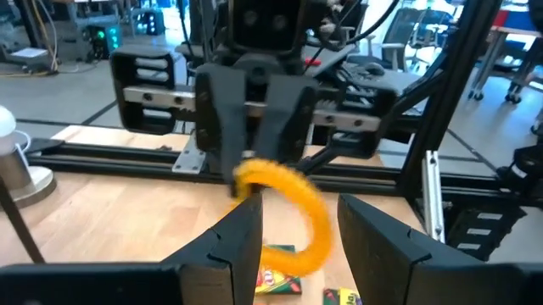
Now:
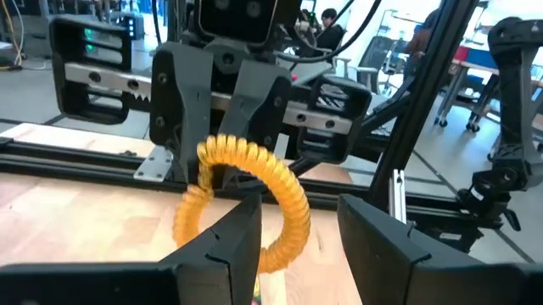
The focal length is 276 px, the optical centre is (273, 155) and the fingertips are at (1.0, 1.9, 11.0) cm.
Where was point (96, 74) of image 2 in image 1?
[148, 95]
